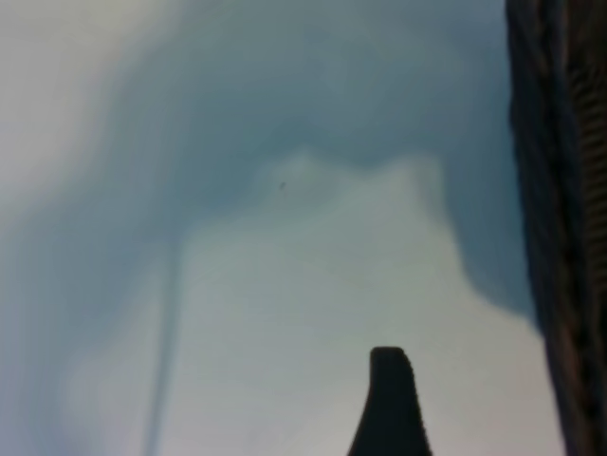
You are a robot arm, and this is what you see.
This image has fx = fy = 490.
| pixel x=89, y=335 z distance from camera | 17.4 centimeters |
| true distance pixel x=321, y=271 to pixel x=274, y=107 | 5.7 centimeters |
| camera-to-pixel x=9, y=59 distance | 16.5 centimeters |
| pixel x=321, y=271 range from camera | 16.5 centimeters |
| pixel x=266, y=168 distance from viewpoint | 16.4 centimeters |
